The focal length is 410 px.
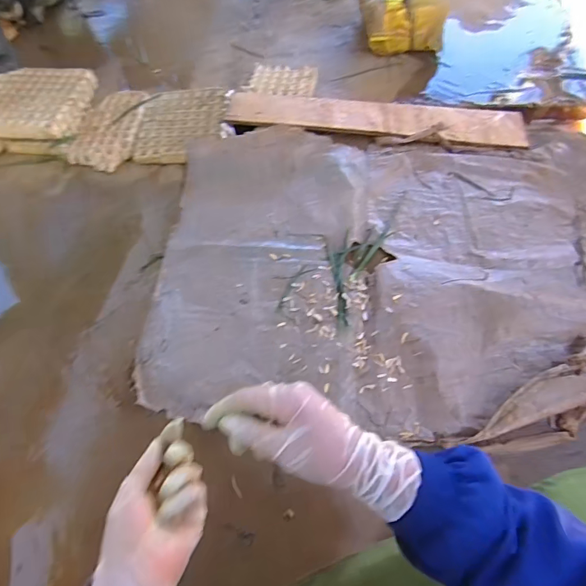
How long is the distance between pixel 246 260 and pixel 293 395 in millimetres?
767

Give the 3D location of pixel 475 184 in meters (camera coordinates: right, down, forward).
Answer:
(0.514, -0.309, 1.201)

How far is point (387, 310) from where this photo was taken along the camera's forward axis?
932 millimetres

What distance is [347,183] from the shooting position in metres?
1.166

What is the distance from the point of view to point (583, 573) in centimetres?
26.5

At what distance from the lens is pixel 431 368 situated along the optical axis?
2.880 feet

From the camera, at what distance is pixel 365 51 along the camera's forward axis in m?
1.571

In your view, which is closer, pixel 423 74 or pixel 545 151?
pixel 545 151

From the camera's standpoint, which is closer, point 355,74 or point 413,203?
point 413,203

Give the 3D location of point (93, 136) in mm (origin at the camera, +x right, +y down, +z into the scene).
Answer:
(-638, -500, 1267)

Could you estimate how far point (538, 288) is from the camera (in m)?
0.978

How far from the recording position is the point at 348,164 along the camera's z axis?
1201 millimetres

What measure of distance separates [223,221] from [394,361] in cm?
57.9

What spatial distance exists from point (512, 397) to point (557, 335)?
197mm

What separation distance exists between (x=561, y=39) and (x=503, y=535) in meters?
1.894

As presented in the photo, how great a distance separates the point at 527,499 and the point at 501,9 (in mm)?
1982

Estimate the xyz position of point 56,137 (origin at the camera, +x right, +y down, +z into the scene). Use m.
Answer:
(-0.734, -0.482, 1.223)

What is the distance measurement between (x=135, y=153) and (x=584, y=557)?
1.320 meters

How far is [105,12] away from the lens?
5.718 feet

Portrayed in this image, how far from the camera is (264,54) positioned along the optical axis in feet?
5.092

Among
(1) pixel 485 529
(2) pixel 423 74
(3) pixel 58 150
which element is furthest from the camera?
(2) pixel 423 74

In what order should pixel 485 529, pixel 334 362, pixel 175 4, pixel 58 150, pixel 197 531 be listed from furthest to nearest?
1. pixel 175 4
2. pixel 58 150
3. pixel 334 362
4. pixel 197 531
5. pixel 485 529

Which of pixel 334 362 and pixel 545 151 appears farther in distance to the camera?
pixel 545 151
